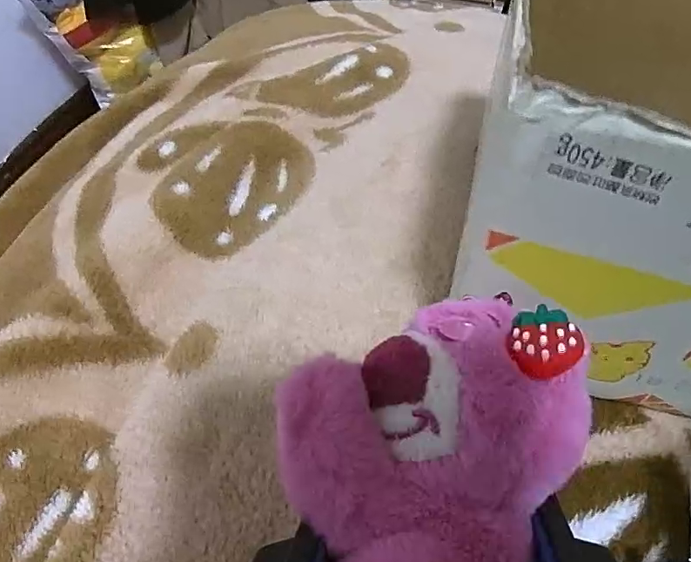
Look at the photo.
closest between the point at (587, 88) and the point at (226, 559):
the point at (226, 559)
pink bear (x, y):
(425, 489)
3D dist the point at (599, 467) to the point at (116, 157):
29.9 centimeters
